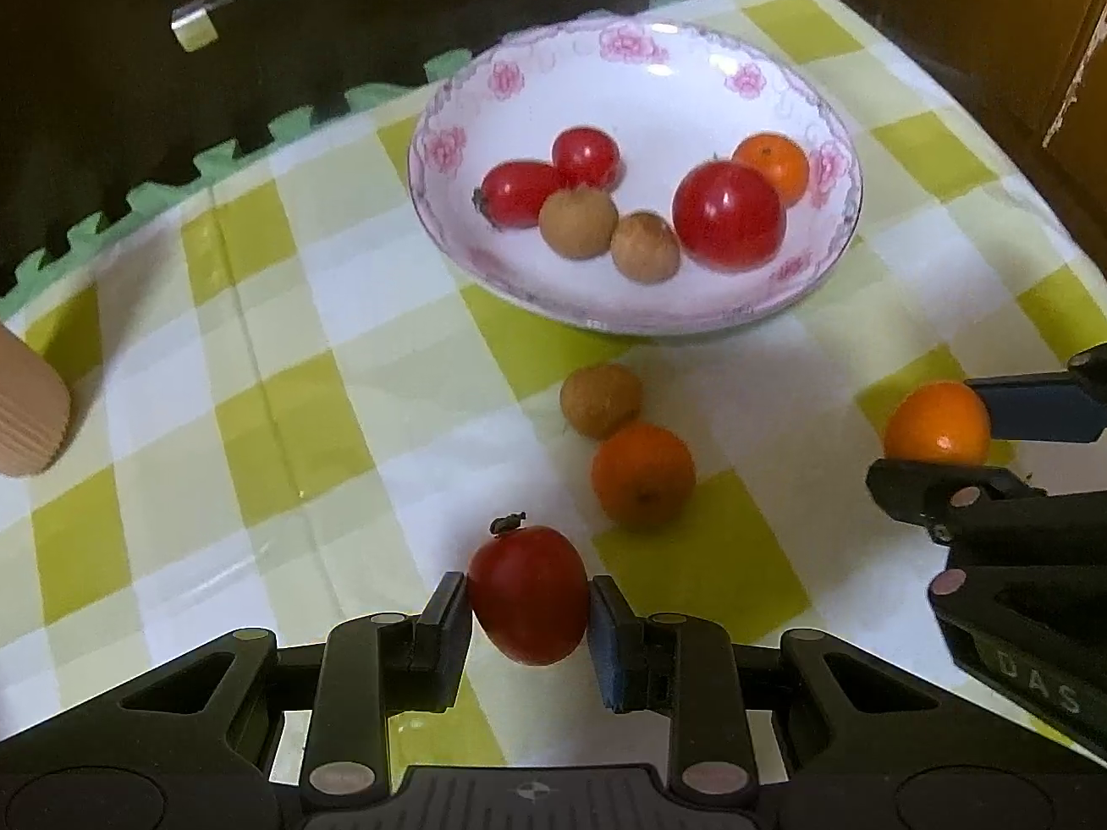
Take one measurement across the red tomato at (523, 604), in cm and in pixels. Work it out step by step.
Real size ≈ 3.1 cm
Endpoints: (500, 650), (560, 534)
Size in the image = sqrt((560 - 500)^2 + (650 - 534)^2) = 131 px
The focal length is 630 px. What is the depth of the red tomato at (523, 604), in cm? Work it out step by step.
Depth = focal length * real size / size in the image = 630 * 3.1 / 131 = 14.9 cm
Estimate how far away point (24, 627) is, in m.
0.205
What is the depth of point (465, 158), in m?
0.255
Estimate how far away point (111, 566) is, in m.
0.215
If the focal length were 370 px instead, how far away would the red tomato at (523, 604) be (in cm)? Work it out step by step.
Depth = focal length * real size / size in the image = 370 * 3.1 / 131 = 8.8 cm
